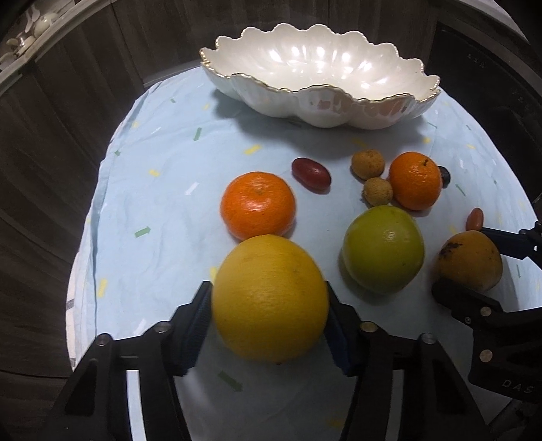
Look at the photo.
Q1. For this image, determine the depth of pixel 171,81. Measure in cm. Leave out the unit.
A1. 28.7

Q2. Tell me which of pixel 234,217 and pixel 222,114 sits nearer to the lens.
A2. pixel 234,217

Q3. If you measured straight from pixel 222,114 to pixel 426,124 with a ruler, what would you get in cm? Leave out the unit.
A3. 25.4

Q4. Estimate the camera's range to pixel 218,98. Measure in cm. Leave out the unit.
A4. 23.4

